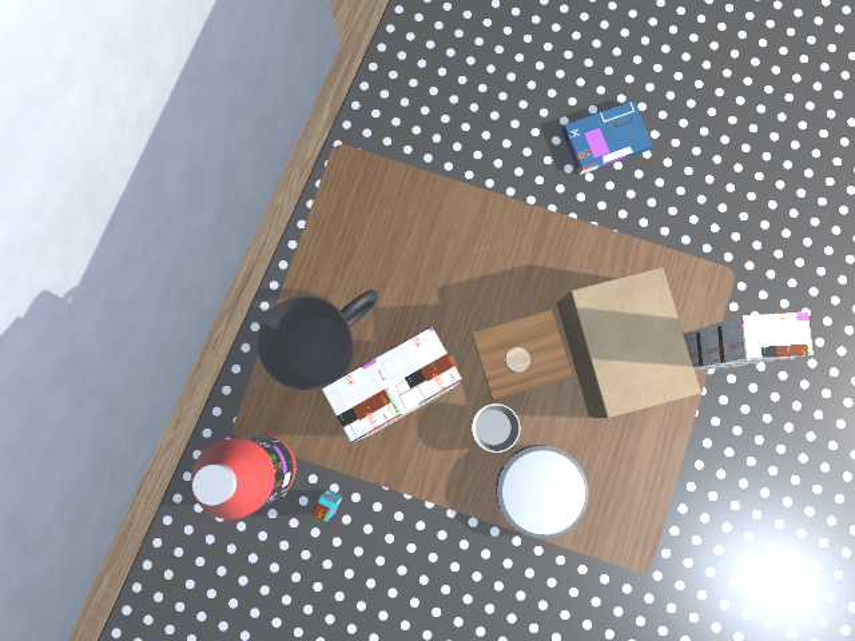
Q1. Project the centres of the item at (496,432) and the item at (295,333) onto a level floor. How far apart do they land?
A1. 189mm

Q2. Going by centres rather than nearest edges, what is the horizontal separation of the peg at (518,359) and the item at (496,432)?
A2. 70mm

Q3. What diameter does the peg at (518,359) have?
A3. 24mm

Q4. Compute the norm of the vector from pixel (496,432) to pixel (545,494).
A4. 78mm

